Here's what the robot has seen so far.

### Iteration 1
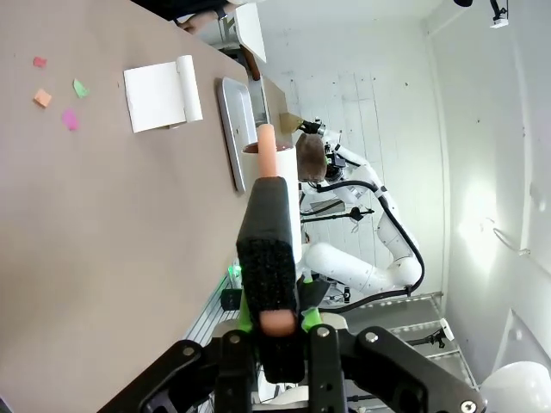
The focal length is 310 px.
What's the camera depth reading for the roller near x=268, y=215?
11.2 cm
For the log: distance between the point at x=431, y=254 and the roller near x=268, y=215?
451.6 cm
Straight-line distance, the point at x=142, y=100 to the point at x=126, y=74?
5.1 cm
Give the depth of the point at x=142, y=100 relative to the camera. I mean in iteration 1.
42.1 cm
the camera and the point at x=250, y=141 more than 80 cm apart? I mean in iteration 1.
yes

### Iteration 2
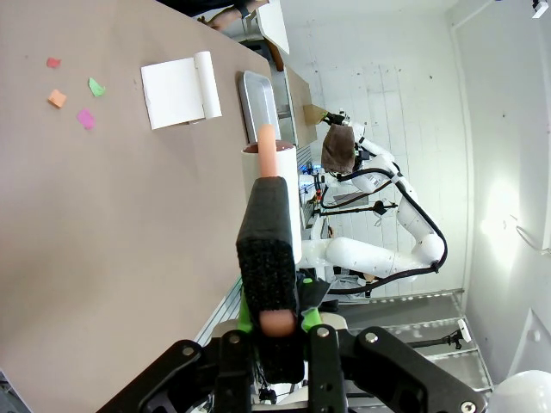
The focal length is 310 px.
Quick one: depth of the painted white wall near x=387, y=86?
347.5 cm

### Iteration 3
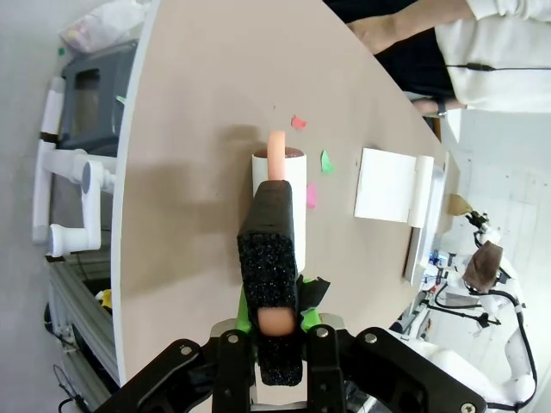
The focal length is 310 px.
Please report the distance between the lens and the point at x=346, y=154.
39.2 cm
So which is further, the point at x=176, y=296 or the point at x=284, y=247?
the point at x=176, y=296

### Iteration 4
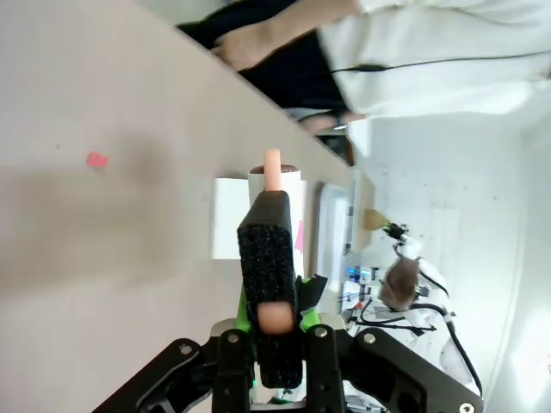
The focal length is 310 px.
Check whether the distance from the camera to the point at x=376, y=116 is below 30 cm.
no
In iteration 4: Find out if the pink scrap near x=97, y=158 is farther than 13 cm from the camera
yes
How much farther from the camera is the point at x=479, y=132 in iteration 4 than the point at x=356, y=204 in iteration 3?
277.0 cm
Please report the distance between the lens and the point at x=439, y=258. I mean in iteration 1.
403.9 cm
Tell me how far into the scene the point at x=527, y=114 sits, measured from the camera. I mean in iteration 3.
276.2 cm
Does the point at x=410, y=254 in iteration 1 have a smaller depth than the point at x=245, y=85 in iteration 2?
no
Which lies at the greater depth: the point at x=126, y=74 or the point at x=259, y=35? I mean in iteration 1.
the point at x=259, y=35
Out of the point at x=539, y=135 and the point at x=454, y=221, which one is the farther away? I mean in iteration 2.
the point at x=454, y=221
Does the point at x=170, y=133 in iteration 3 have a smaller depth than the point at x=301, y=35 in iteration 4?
yes
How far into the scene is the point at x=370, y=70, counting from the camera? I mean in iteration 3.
40.9 cm
